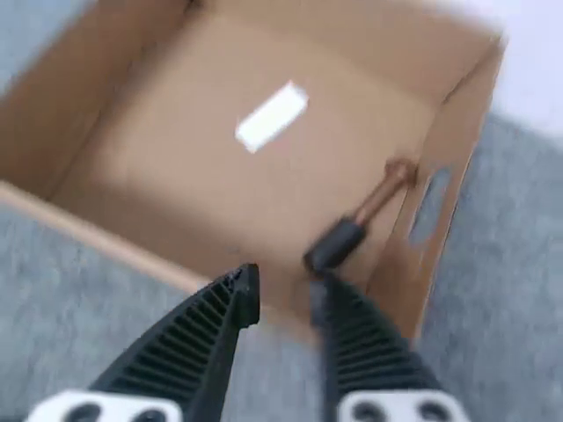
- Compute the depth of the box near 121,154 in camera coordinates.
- 22.6 cm
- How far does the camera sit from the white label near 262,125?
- 24.3 cm
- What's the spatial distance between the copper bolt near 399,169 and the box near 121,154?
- 16.0 cm
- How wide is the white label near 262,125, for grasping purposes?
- 2.1 cm
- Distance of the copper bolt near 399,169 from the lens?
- 23.2 cm
